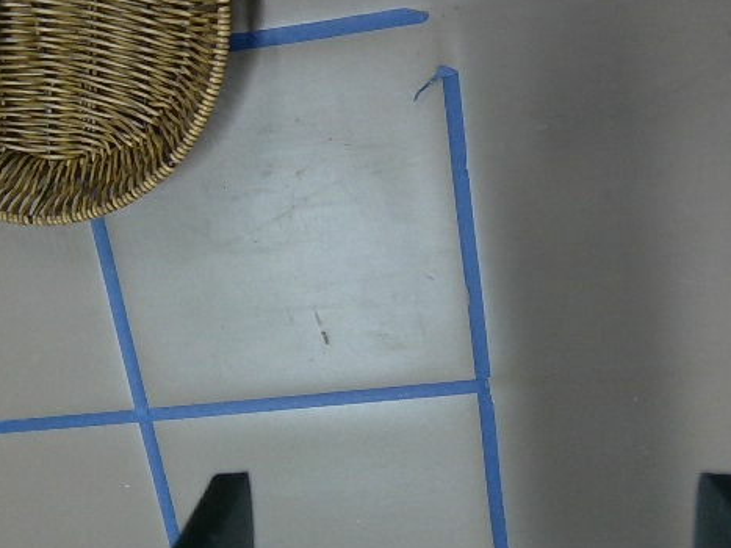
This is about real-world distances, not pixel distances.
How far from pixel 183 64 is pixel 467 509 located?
0.343 meters

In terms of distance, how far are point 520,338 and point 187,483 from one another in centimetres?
25.6

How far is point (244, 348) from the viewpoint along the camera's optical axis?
0.487 m

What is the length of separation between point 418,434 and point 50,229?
276 mm

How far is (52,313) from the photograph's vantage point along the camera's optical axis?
0.496m

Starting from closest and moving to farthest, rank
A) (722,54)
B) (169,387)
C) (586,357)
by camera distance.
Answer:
(722,54) → (586,357) → (169,387)

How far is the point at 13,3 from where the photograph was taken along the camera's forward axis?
434mm

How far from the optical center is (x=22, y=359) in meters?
0.509

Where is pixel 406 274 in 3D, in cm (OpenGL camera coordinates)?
(2.6, 0.0, -46.0)

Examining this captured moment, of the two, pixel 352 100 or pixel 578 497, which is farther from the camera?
pixel 578 497

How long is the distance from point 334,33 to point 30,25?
0.181 metres

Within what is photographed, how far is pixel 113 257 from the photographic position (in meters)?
0.480

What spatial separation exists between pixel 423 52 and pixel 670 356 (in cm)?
24.5

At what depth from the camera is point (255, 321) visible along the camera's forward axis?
1.579ft

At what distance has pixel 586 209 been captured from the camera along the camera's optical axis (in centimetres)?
43.5

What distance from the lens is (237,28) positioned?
0.430m

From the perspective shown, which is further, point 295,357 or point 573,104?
point 295,357

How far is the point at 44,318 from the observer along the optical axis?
0.498m

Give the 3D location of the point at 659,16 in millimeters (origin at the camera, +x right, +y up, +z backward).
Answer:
(166, 146, -401)

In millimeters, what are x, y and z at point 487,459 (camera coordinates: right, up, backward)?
(82, -125, -489)

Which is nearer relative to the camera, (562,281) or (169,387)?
(562,281)

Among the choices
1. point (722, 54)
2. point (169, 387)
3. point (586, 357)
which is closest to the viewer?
point (722, 54)

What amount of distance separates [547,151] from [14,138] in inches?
12.83
